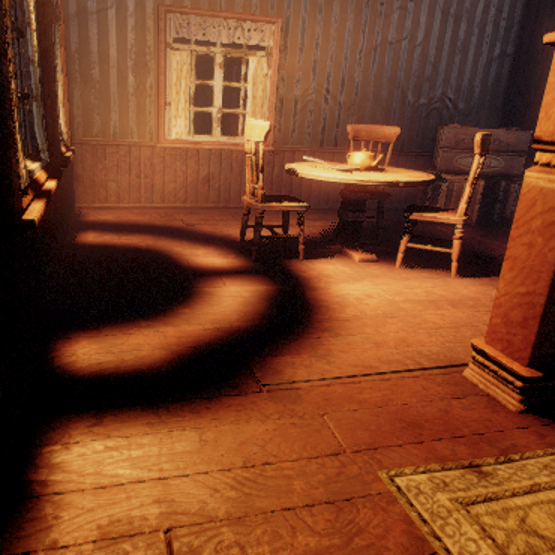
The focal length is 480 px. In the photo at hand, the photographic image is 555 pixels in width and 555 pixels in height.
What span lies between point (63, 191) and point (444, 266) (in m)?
3.65

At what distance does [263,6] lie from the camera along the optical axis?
20.1ft

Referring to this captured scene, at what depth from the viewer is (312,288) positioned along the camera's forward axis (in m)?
3.80

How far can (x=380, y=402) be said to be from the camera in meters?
2.33

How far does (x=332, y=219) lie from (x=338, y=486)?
16.3 feet

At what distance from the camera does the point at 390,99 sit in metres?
7.16

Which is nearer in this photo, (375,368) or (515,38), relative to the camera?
(375,368)

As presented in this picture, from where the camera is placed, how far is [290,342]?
112 inches

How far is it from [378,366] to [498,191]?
5.10m

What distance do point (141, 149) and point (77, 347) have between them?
419 cm

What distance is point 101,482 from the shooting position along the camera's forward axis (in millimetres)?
1648

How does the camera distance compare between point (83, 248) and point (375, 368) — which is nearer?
point (375, 368)

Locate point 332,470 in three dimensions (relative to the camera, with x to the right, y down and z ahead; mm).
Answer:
(201, 732, 1848)

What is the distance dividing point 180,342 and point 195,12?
4777mm

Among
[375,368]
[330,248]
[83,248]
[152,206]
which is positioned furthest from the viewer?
[152,206]

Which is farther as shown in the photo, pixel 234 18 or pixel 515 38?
pixel 515 38

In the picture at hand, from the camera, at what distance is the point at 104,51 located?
18.6ft

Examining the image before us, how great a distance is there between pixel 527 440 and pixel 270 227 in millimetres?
3063

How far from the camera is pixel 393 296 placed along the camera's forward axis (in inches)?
149

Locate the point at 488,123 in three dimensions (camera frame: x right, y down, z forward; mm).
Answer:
(3251, -2402, 7859)

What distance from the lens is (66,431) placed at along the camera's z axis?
1883 millimetres

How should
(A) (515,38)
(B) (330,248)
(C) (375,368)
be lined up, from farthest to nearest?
(A) (515,38) > (B) (330,248) > (C) (375,368)

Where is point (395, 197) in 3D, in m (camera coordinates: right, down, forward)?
(1.80, -1.25, 7.67)
